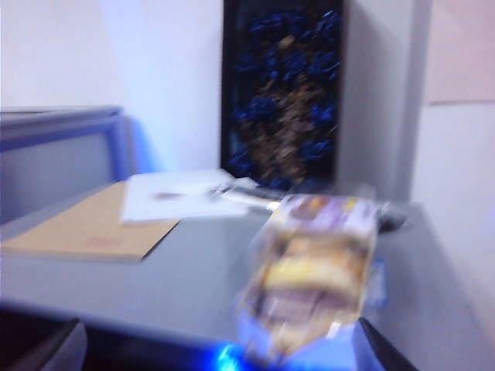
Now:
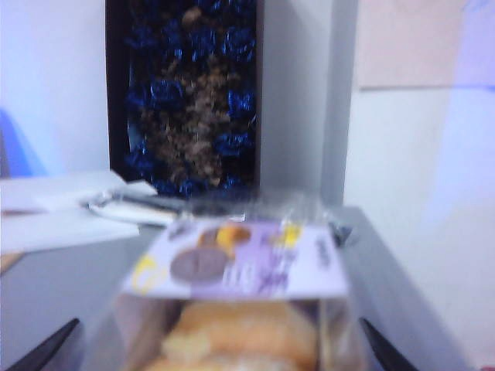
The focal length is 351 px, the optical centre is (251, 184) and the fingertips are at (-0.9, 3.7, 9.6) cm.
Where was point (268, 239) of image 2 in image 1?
[338, 203]
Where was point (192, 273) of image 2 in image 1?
[298, 218]
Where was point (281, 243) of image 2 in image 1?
[345, 205]
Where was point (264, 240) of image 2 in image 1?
[336, 204]
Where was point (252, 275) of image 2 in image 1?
[329, 219]
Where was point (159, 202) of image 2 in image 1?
[262, 192]
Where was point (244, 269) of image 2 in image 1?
[325, 216]
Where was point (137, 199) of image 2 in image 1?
[246, 188]
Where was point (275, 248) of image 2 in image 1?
[342, 207]
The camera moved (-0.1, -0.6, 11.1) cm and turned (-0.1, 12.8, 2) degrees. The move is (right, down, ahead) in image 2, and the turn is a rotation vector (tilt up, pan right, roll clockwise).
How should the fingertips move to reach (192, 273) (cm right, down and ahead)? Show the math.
Match in image 1: (298, 218)
Lens distortion: small
Without the rotation = (298, 218) rotated by (0.1, -12.8, -2) degrees = (220, 217)
Disparity in y = 217 - 273 = -56 px
Pixels from centre = 217 - 184 = 33 px
Depth = (focal length × move down - pixels from centre × move ahead) / disparity = (351 × (-0.6) - 33 × 11.1) / (-56) = (-210.6 - 366.3) / (-56) = -576.9 / (-56) = 10.3 cm
Right of the camera = (x - centre x) × depth / focal length = (192 - 251) × 10.3 / 351 = -1.7 cm
Down from the camera = (y - centre y) × depth / focal length = (273 - 184) × 10.3 / 351 = 2.6 cm
Offset = (right, down, depth) - fingertips = (-1.7, 2.6, 10.3) - (-0.9, 3.7, 9.6) = (-0.8, -1.1, 0.7) cm
Between the fingers? maybe
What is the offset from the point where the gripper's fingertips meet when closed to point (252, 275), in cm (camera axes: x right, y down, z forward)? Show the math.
Match in image 1: (329, 219)
Lens distortion: small
Without the rotation = (329, 219) rotated by (0.1, -12.8, -2) degrees = (250, 216)
Disparity in y = 216 - 275 = -59 px
Pixels from centre = 216 - 184 = 32 px
Depth = (focal length × move down - pixels from centre × move ahead) / disparity = (351 × (-0.6) - 32 × 11.1) / (-59) = (-210.6 - 355.2) / (-59) = -565.8 / (-59) = 9.6 cm
Right of the camera = (x - centre x) × depth / focal length = (252 - 251) × 9.6 / 351 = 0.0 cm
Down from the camera = (y - centre y) × depth / focal length = (275 - 184) × 9.6 / 351 = 2.5 cm
Offset = (right, down, depth) - fingertips = (0.0, 2.5, 9.6) - (-0.9, 3.7, 9.6) = (0.9, -1.2, 0.0) cm
Between the fingers? maybe
